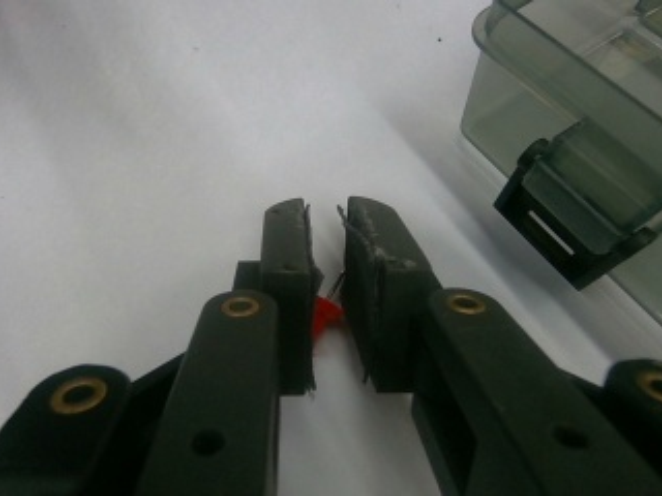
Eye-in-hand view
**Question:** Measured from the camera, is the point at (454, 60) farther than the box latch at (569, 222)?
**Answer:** Yes.

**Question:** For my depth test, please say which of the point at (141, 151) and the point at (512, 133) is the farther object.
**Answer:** That would be the point at (141, 151).

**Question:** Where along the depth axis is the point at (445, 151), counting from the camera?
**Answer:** About 12.3 cm from the camera.

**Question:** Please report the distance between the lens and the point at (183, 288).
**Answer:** It's 11.1 cm away.

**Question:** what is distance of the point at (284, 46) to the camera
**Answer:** 14.2 cm.

